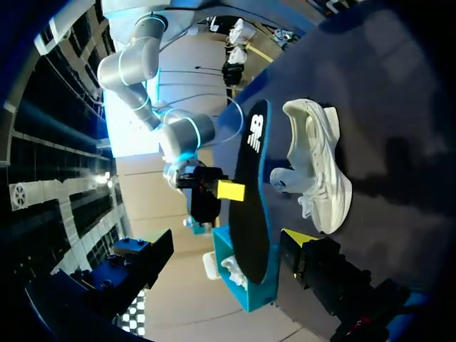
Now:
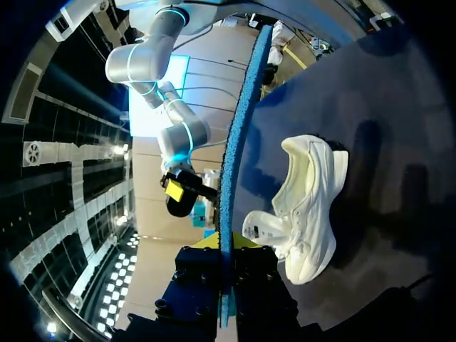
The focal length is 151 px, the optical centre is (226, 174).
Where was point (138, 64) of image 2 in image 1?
[129, 65]
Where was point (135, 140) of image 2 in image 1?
[118, 162]
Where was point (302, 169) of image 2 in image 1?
[302, 129]
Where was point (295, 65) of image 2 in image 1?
[260, 60]
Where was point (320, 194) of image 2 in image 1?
[326, 139]
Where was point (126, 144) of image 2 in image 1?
[107, 172]
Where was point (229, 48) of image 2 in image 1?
[194, 55]
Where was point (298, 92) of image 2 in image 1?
[278, 75]
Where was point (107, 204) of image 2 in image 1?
[102, 235]
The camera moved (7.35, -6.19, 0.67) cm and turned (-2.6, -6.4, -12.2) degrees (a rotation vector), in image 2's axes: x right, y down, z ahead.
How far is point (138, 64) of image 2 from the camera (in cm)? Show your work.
Match in image 1: (129, 65)
Lens distortion: too large to triangulate
Estimated depth ≈ 26.2 cm
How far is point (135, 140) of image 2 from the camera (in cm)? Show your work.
Match in image 1: (118, 162)
Lens distortion: too large to triangulate
Estimated depth ≈ 194.9 cm
